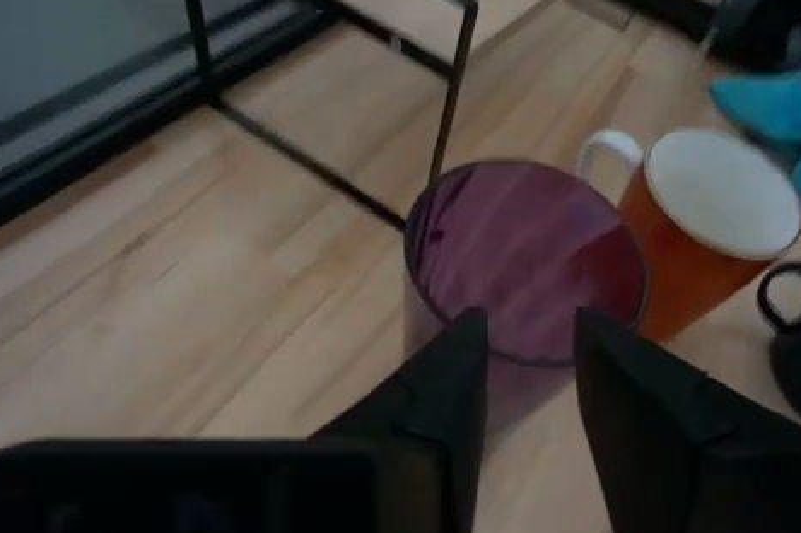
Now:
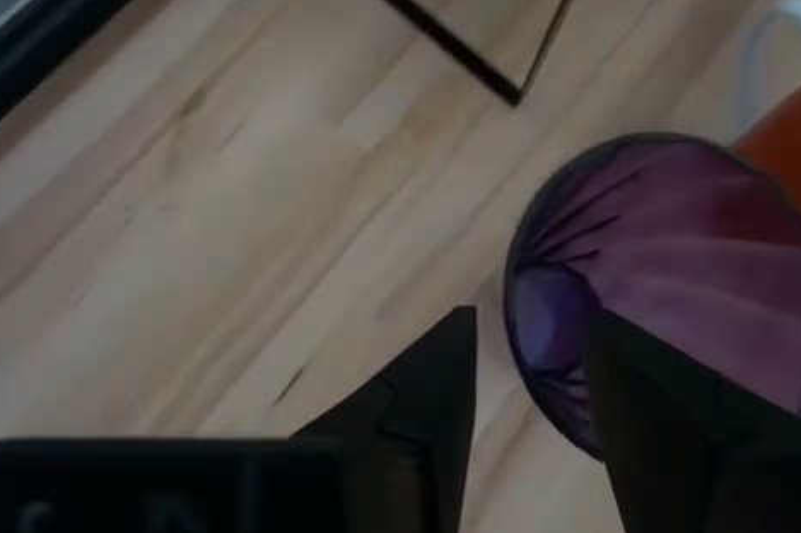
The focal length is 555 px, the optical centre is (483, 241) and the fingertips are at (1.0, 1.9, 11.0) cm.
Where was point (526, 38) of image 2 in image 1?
[419, 190]
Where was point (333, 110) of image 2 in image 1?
[263, 247]
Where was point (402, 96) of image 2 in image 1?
[322, 236]
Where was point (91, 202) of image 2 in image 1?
[19, 326]
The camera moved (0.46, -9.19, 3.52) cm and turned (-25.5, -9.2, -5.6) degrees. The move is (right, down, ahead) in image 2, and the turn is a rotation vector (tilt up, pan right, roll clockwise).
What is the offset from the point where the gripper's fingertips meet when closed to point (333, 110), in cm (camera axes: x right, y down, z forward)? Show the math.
In image 1: (263, 247)
Lens distortion: small
With the camera's turn undone = (263, 247) rotated by (25.5, 9.2, 5.6) degrees = (357, -29)
Parallax in y = -29 - 110 = -139 px
Pixels from centre = -29 - 241 = -270 px
Depth = (focal length · move down - pixels from centre · move ahead) / parallax = (555 · (-9.19) - (-270) · 3.52) / (-139) = (-5100.45 - (-950.4)) / (-139) = -4150.05 / (-139) = 29.9 cm
Right of the camera = (x - centre x) · depth / focal length = (333 - 483) · 29.9 / 555 = -8.1 cm
Down from the camera = (y - centre y) · depth / focal length = (110 - 241) · 29.9 / 555 = -7.1 cm
From the fingertips = (right, down, depth) - fingertips = (-8.1, -7.1, 29.9) - (1.0, 1.9, 11.0) = (-9.1, -9.0, 18.9) cm
Between the fingers? no
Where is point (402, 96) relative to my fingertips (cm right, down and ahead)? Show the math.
In image 1: (322, 236)
Lens distortion: small
With the camera's turn undone = (322, 236) rotated by (25.5, 9.2, 5.6) degrees = (418, -38)
Parallax in y = -38 - 96 = -134 px
Pixels from centre = -38 - 241 = -279 px
Depth = (focal length · move down - pixels from centre · move ahead) / parallax = (555 · (-9.19) - (-279) · 3.52) / (-134) = (-5100.45 - (-982.08)) / (-134) = -4118.37 / (-134) = 30.7 cm
Right of the camera = (x - centre x) · depth / focal length = (402 - 483) · 30.7 / 555 = -4.5 cm
Down from the camera = (y - centre y) · depth / focal length = (96 - 241) · 30.7 / 555 = -8.0 cm
From the fingertips = (right, down, depth) - fingertips = (-4.5, -8.0, 30.7) - (1.0, 1.9, 11.0) = (-5.5, -9.9, 19.7) cm
Between the fingers? no
